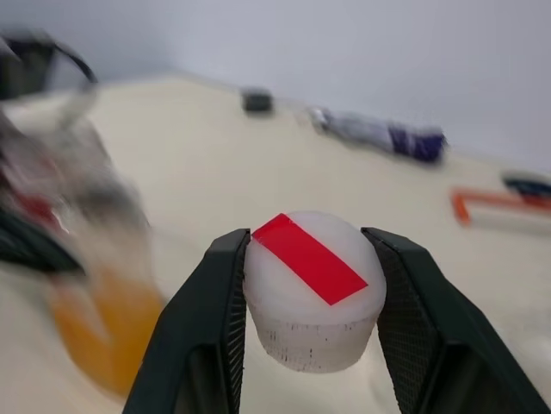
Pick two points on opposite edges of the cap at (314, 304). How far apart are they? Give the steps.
Actual size ≈ 4.1 cm
Edges: (314, 211), (314, 372)
Size in the image = 372 − 211 = 161 px
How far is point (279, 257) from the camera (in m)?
0.083
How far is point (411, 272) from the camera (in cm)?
7.1
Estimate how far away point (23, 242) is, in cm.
15.0
